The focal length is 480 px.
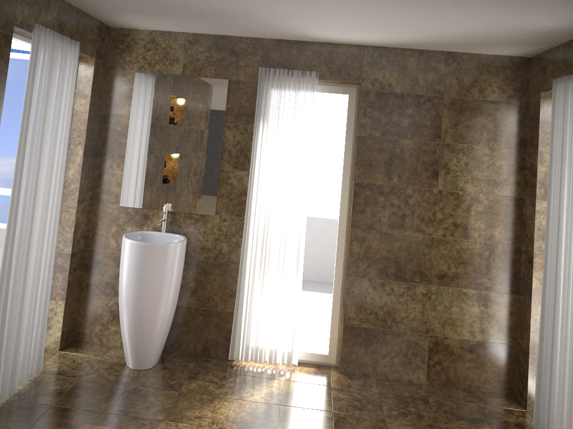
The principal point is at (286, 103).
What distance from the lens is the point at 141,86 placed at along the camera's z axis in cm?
390

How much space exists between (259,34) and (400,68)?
44.8 inches

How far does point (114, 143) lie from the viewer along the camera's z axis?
153 inches

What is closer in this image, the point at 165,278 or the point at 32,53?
the point at 32,53

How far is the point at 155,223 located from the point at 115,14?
5.37ft

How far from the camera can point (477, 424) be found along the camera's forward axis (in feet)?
10.1

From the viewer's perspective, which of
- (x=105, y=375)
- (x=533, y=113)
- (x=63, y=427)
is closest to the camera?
(x=63, y=427)

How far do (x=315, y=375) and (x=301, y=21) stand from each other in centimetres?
257

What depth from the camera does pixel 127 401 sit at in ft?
9.81

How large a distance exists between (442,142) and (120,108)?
2.56 meters

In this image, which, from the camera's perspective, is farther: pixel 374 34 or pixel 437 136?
pixel 437 136

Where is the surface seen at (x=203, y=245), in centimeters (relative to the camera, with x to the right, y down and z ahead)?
(-65, 111, 376)

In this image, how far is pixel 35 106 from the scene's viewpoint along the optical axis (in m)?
2.96

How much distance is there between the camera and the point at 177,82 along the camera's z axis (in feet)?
12.7

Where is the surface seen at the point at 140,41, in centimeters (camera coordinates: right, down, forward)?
(-119, -51, 394)

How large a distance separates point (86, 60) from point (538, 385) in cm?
384

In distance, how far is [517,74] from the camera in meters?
3.71

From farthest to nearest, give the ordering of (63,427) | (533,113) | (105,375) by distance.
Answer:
(533,113) > (105,375) > (63,427)

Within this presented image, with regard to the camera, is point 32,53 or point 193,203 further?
point 193,203

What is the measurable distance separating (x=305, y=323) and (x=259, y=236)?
1492 millimetres

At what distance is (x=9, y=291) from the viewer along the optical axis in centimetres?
284

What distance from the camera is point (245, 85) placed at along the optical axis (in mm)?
3851

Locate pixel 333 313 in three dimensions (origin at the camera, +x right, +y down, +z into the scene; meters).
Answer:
(0.37, 1.63, 3.74)
